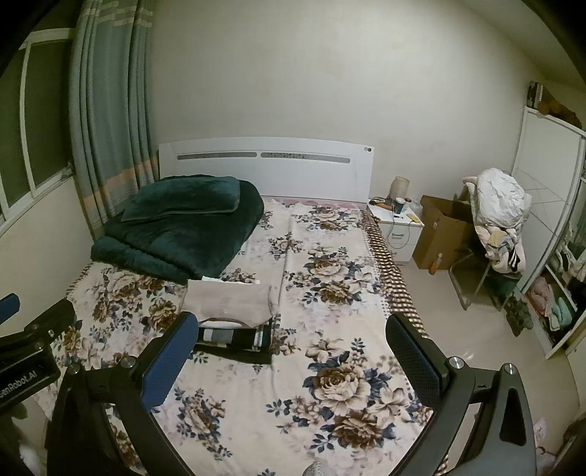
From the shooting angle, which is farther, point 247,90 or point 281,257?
point 247,90

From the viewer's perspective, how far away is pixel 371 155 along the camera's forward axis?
1530 mm

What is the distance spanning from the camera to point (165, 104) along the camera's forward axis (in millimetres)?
1298

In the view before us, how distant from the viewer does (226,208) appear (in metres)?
1.06

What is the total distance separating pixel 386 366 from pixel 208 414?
0.57 m

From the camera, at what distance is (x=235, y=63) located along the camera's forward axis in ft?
3.80

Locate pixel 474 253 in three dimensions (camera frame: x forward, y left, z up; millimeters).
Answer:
(1418, -1524, -47)

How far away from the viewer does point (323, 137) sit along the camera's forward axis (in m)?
1.50

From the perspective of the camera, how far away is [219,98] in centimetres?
131.7

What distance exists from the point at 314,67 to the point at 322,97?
0.801ft

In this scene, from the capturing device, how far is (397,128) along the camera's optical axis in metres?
1.41

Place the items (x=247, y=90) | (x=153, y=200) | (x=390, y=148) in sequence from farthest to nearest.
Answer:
(x=390, y=148) > (x=247, y=90) > (x=153, y=200)

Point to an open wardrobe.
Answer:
[557,293]

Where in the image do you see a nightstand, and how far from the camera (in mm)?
(397, 227), 1524 mm

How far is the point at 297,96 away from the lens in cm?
132.3

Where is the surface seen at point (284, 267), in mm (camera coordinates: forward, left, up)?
(1021, 30, -87)

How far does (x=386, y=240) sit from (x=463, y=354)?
1042 millimetres

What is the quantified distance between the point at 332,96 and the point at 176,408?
1860 millimetres

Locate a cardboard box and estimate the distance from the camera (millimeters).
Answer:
[443, 234], 1513 millimeters

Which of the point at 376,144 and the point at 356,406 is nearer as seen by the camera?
the point at 356,406
